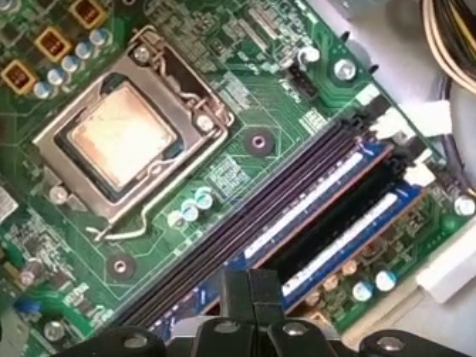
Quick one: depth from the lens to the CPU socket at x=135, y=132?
Close to 21.7 centimeters.
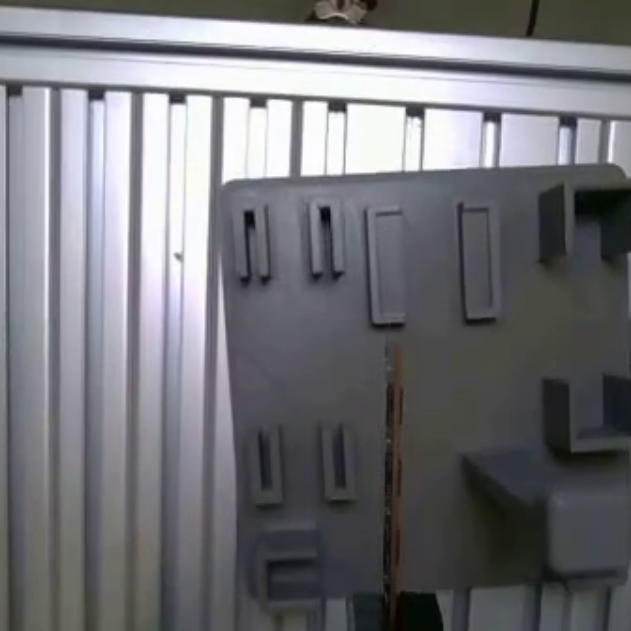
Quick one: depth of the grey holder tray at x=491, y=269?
Close to 36.6 centimeters.
